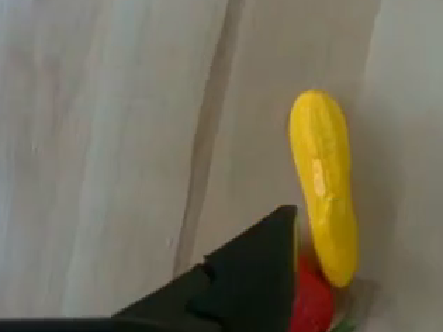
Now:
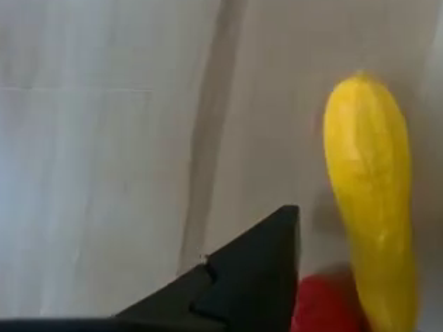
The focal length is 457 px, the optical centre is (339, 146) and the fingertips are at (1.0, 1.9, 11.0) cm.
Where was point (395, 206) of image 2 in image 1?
[339, 178]
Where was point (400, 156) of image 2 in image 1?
[341, 144]
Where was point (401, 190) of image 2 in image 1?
[344, 168]
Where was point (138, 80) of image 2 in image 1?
[156, 92]
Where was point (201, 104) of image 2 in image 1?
[202, 109]
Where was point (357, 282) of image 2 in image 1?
[314, 234]
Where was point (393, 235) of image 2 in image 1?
[337, 198]
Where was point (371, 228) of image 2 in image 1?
[321, 192]
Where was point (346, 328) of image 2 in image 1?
[306, 271]
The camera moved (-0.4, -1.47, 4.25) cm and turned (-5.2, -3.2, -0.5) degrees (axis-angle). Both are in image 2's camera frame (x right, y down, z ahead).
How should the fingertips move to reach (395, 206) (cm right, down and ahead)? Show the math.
Same point in image 1: (339, 178)
Lens distortion: small
Without the rotation = (339, 178) rotated by (5.2, 3.2, 0.5) degrees = (364, 137)
Disparity in y = 137 - 206 = -69 px
Pixels from centre = 137 - 146 = -9 px
Depth = (focal length · move down - pixels from centre · move ahead) / disparity = (457 · (-1.47) - (-9) · 4.25) / (-69) = (-671.79 - (-38.25)) / (-69) = -633.54 / (-69) = 9.2 cm
Right of the camera = (x - centre x) · depth / focal length = (395 - 339) · 9.2 / 457 = 1.1 cm
Down from the camera = (y - centre y) · depth / focal length = (206 - 146) · 9.2 / 457 = 1.2 cm
From the fingertips = (right, down, depth) - fingertips = (1.1, 1.2, 9.2) - (1.0, 1.9, 11.0) = (0.1, -0.7, -1.8) cm
Between the fingers? maybe
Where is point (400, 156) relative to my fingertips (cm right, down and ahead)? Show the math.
Same point in image 1: (341, 144)
Lens distortion: small
Without the rotation = (341, 144) rotated by (5.2, 3.2, 0.5) degrees = (367, 102)
Disparity in y = 102 - 156 = -54 px
Pixels from centre = 102 - 146 = -44 px
Depth = (focal length · move down - pixels from centre · move ahead) / disparity = (457 · (-1.47) - (-44) · 4.25) / (-54) = (-671.79 - (-187)) / (-54) = -484.79 / (-54) = 9.0 cm
Right of the camera = (x - centre x) · depth / focal length = (400 - 339) · 9.0 / 457 = 1.2 cm
Down from the camera = (y - centre y) · depth / focal length = (156 - 146) · 9.0 / 457 = 0.2 cm
From the fingertips = (right, down, depth) - fingertips = (1.2, 0.2, 9.0) - (1.0, 1.9, 11.0) = (0.2, -1.7, -2.0) cm
Between the fingers? no
